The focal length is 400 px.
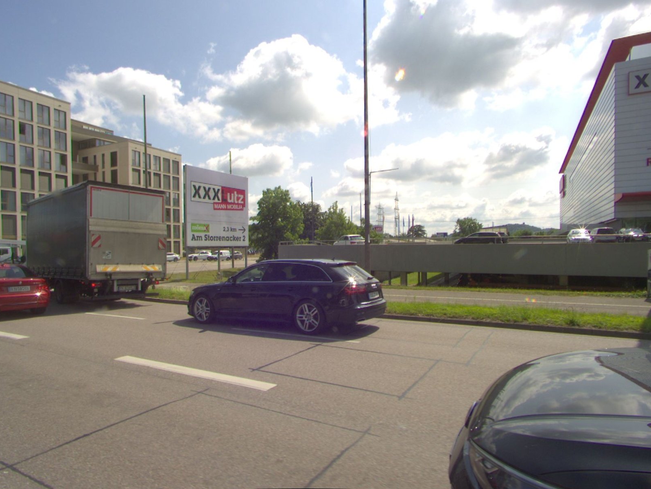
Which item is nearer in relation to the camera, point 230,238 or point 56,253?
point 56,253

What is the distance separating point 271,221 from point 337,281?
99.7 ft

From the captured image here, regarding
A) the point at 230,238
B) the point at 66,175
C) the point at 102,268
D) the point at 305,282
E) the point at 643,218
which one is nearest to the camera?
the point at 305,282

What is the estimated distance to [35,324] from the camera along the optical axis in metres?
8.97

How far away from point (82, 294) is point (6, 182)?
60.4 metres

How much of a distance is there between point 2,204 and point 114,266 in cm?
6220

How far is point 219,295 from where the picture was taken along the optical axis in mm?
8961

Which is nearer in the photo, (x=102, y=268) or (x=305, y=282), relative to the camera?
(x=305, y=282)

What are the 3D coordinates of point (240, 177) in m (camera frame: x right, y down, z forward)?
(-5.34, -4.02, 24.73)

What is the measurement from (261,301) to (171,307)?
524 cm

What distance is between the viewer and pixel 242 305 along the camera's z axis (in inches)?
335

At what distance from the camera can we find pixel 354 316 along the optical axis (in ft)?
24.3

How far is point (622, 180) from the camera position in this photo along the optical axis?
59.7 meters

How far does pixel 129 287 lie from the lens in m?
12.7

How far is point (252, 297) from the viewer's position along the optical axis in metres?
8.41

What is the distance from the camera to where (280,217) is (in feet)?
123

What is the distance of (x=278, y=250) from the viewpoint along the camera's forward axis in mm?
37295

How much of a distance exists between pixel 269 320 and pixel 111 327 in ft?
11.8

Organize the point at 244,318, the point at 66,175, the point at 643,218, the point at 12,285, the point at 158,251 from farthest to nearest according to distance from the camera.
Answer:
1. the point at 66,175
2. the point at 643,218
3. the point at 158,251
4. the point at 12,285
5. the point at 244,318

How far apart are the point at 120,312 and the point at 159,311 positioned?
3.65ft

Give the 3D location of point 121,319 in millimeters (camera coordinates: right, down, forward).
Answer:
(-5127, 1815, 9734)

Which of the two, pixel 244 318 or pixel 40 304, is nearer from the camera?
pixel 244 318

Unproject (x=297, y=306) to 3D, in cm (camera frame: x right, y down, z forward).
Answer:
(-55, 118, 783)
